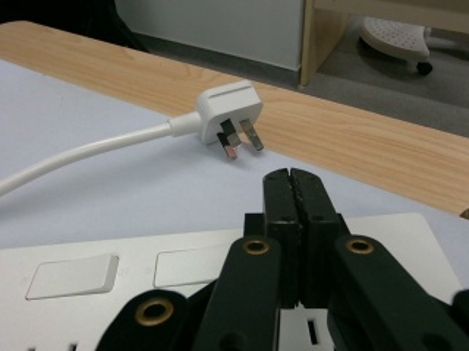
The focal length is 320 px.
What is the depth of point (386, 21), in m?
1.540
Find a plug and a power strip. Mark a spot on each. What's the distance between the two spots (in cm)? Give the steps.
Plug: pixel (229, 106), depth ≈ 17.0 cm
Power strip: pixel (41, 296), depth ≈ 10.8 cm
Offset in the image plane ≈ 9.8 cm
Depth offset = 17.0 − 10.8 = 6.2 cm
Distance = √(offset in the image plane² + depth offset²) = √(9.8² + 6.2²) = 11.6 cm
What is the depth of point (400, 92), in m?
1.340
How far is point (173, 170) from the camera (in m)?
0.183
